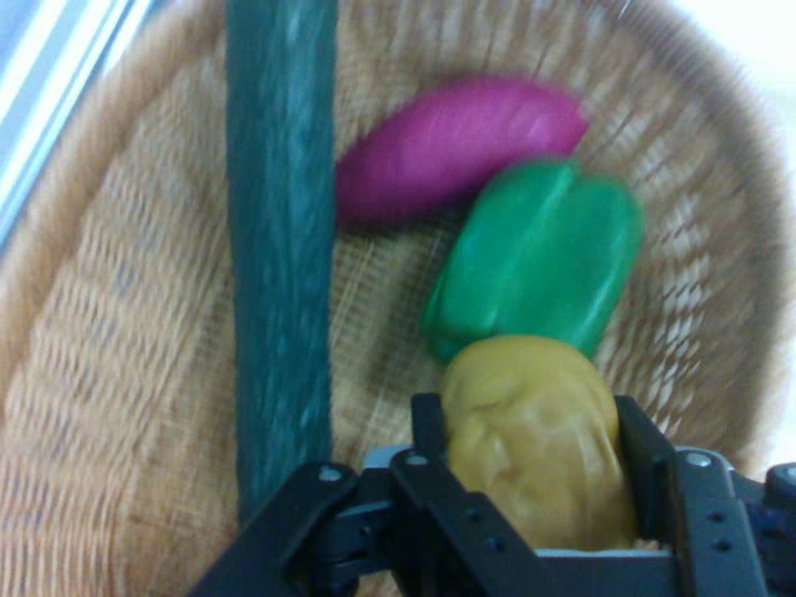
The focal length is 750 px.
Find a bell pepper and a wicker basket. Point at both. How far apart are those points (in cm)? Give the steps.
Bell pepper: at (542, 255), depth ≈ 25.1 cm
Wicker basket: at (117, 342), depth ≈ 30.9 cm
Difference across the image ≈ 16.6 cm
Depth difference = 30.9 − 25.1 = 5.8 cm
Straight-line distance = √(difference across the image² + depth difference²) = √(16.6² + 5.8²) = 17.6 cm
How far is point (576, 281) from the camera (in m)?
0.247
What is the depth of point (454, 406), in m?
0.168
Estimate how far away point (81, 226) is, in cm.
29.2
